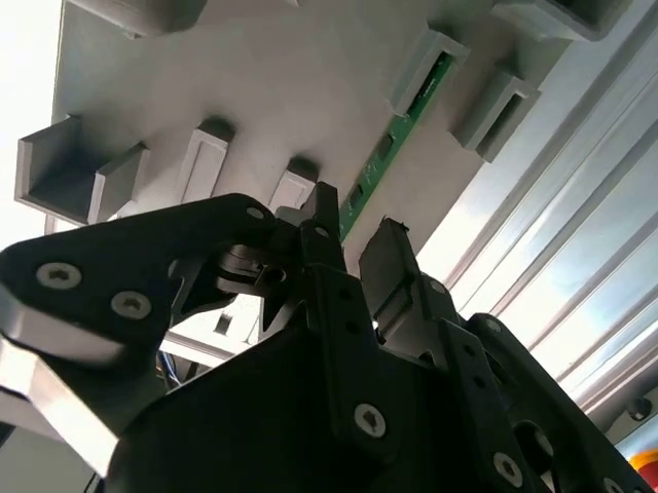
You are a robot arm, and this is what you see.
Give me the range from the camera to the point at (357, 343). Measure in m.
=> approximately 0.079 m
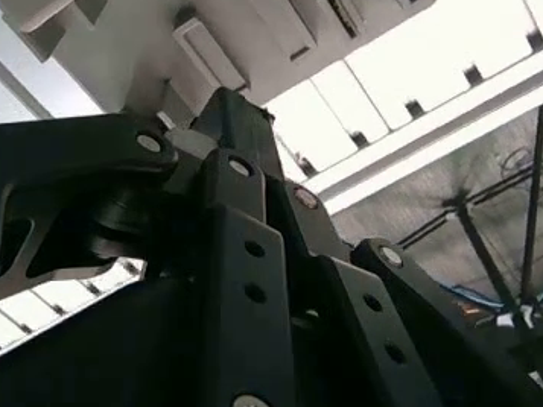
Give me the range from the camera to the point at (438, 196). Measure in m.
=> approximately 1.462 m
